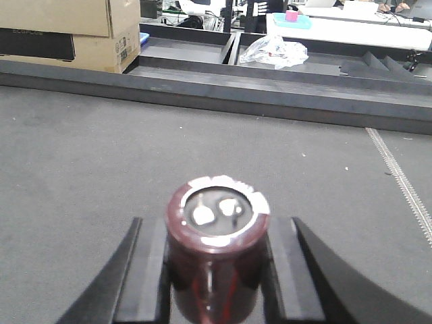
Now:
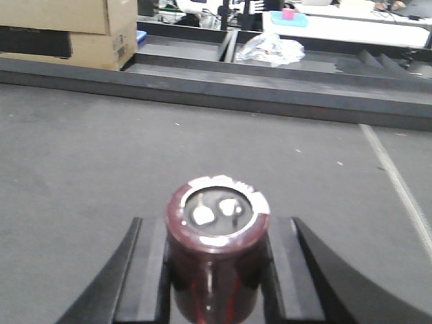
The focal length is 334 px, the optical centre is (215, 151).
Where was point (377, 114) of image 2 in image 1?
[384, 118]
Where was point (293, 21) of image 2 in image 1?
[297, 23]
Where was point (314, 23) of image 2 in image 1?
[318, 25]
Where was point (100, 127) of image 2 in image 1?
[103, 130]
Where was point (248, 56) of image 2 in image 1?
[251, 58]
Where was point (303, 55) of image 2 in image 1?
[307, 57]
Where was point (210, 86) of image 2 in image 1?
[214, 89]
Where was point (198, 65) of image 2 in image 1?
[202, 67]
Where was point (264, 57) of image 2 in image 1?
[267, 59]
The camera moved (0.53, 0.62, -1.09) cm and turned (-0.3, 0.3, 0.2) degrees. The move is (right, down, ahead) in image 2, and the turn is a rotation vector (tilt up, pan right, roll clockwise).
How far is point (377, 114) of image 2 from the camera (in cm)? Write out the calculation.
In image 1: (384, 118)
Lens distortion: small
Without the rotation = (384, 118) rotated by (0.3, -0.3, -0.2) degrees = (382, 116)
Disparity in x = 382 − 377 = 5 px, too small to triangulate
Estimated depth ≈ 92.2 cm
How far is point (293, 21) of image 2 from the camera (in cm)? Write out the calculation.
In image 1: (297, 23)
Lens distortion: small
Without the rotation = (297, 23) rotated by (0.3, -0.3, -0.2) degrees = (295, 21)
Disparity in x = 295 − 293 = 2 px, too small to triangulate
Estimated depth ≈ 215.2 cm
